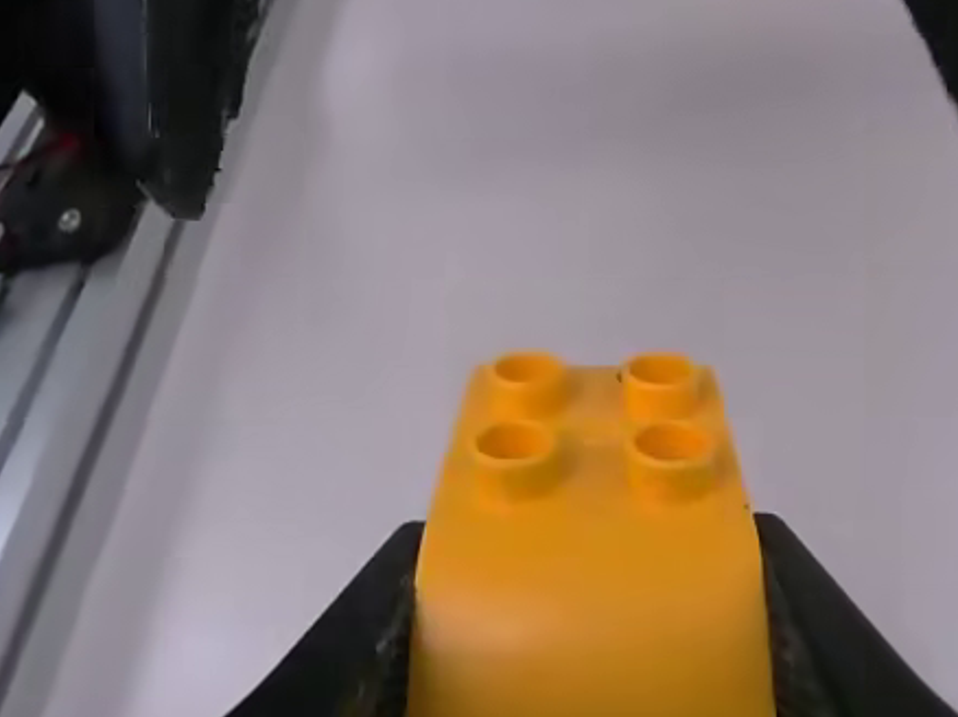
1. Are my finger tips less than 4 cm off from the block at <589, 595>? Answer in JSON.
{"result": true}
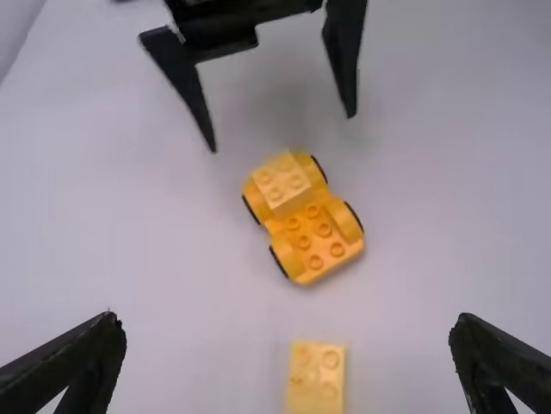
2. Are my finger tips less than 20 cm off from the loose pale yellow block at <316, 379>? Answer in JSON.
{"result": true}
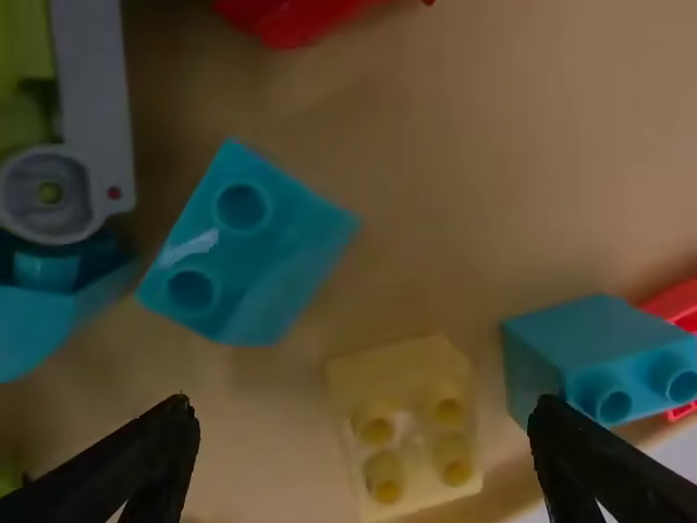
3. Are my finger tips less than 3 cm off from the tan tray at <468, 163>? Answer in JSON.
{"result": false}
